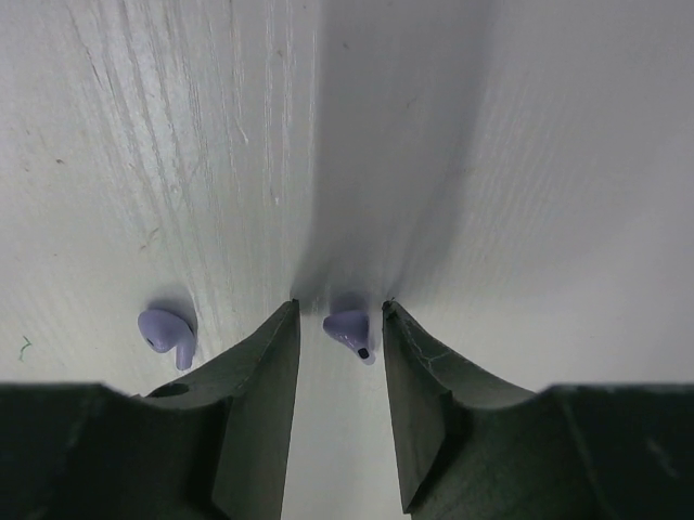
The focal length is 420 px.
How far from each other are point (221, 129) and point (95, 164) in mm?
38

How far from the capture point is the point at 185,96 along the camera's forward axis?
10.6 cm

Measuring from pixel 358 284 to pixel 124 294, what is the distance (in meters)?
0.082

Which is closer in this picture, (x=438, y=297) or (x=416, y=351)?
(x=416, y=351)

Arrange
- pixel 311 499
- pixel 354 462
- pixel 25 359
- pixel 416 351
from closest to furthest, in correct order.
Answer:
pixel 416 351, pixel 25 359, pixel 354 462, pixel 311 499

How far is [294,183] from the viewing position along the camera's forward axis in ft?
0.402

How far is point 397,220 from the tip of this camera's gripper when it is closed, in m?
0.038

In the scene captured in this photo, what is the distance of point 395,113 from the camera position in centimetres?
11.1

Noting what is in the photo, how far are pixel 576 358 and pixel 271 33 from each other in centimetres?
17.2

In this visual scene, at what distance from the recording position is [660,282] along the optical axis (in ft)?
0.504

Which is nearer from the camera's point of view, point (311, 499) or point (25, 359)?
point (25, 359)

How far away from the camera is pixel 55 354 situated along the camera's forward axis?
16.8cm

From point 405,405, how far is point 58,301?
0.419 feet

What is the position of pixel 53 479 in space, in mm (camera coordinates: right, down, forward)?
(-21, 16, 30)

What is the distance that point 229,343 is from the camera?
0.167m

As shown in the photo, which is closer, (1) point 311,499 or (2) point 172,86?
(2) point 172,86

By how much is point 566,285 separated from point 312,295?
9.2 centimetres

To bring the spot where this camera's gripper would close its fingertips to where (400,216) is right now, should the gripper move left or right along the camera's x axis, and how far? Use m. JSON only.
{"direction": "right", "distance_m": 0.018}

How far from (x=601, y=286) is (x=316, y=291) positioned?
10.4cm

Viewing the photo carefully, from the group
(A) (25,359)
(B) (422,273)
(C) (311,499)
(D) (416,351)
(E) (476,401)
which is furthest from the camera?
(C) (311,499)

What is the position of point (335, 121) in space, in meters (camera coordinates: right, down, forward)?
(-0.003, -0.037, 0.112)

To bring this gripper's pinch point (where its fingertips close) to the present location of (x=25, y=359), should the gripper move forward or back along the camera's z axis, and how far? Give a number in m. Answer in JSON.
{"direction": "forward", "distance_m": 0.019}

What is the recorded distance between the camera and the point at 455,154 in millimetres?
119

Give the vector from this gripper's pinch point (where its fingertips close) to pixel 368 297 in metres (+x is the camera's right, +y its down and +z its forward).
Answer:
(0.009, -0.004, 0.003)

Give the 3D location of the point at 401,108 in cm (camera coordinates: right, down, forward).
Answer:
(1.4, -4.0, 11.0)

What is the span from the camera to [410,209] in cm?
13.0

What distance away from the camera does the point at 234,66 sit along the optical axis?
0.102 meters
